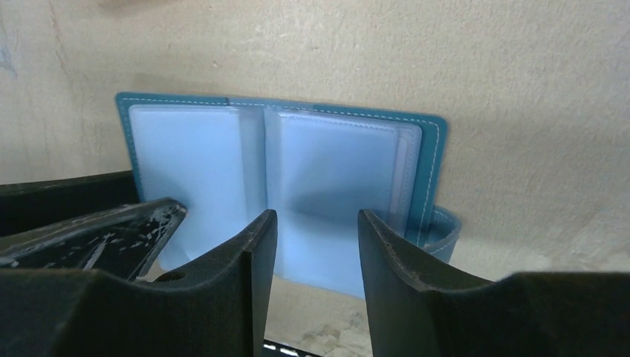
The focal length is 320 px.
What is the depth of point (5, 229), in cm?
15.1
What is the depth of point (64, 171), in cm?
22.0
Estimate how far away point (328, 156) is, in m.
0.146
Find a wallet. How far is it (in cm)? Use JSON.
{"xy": [241, 156], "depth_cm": 15.5}
